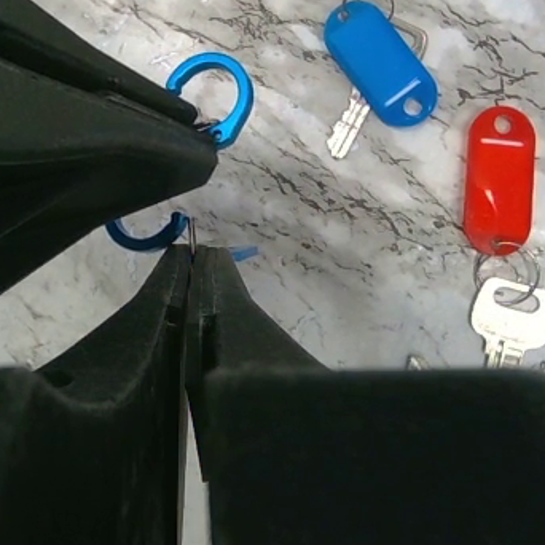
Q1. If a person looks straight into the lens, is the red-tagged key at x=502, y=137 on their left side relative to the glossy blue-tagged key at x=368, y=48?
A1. yes

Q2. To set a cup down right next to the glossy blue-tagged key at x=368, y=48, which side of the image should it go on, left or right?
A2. right

